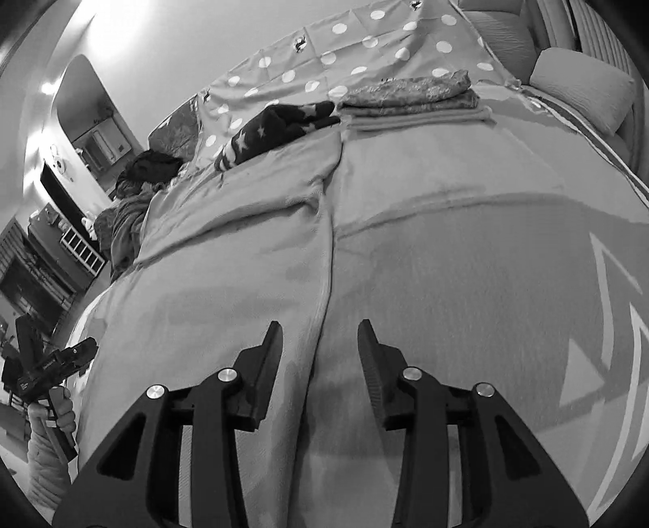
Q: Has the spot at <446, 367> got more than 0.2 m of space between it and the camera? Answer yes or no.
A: No
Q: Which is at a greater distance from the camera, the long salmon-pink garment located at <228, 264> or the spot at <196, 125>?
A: The spot at <196, 125>
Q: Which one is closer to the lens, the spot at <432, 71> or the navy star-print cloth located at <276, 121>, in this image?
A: The navy star-print cloth located at <276, 121>
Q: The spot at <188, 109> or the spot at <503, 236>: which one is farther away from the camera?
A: The spot at <188, 109>
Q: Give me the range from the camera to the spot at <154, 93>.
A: About 1.135 m
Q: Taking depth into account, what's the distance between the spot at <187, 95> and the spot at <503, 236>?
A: About 1.751 m
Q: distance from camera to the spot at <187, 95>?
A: About 1.143 m
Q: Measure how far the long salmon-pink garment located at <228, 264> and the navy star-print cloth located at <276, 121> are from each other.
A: About 0.354 m
